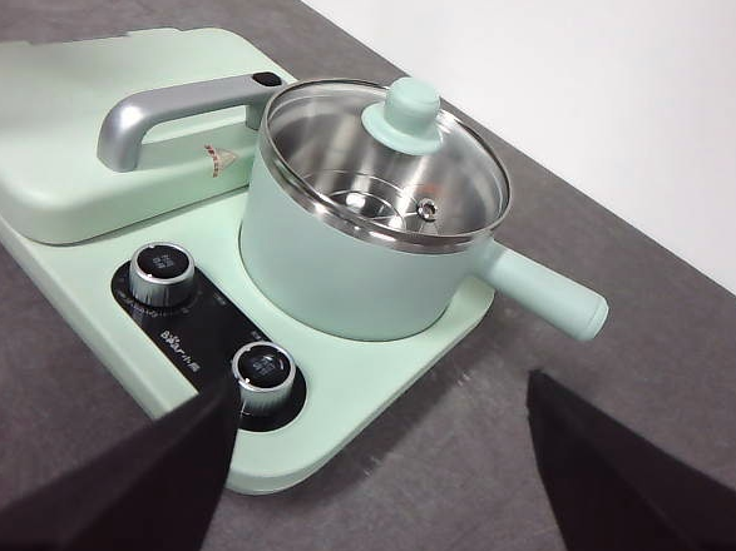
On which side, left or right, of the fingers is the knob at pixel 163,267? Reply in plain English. Left for the knob at pixel 163,267.
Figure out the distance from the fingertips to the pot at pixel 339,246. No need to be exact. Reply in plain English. approx 0.18 m
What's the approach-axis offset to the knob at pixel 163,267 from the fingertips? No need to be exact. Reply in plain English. 0.19 m in the pointing direction.
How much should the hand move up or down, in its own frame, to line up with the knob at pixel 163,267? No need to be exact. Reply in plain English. The gripper should go 0.05 m down.
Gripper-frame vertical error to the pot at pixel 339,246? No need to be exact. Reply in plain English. Move 0.03 m down.
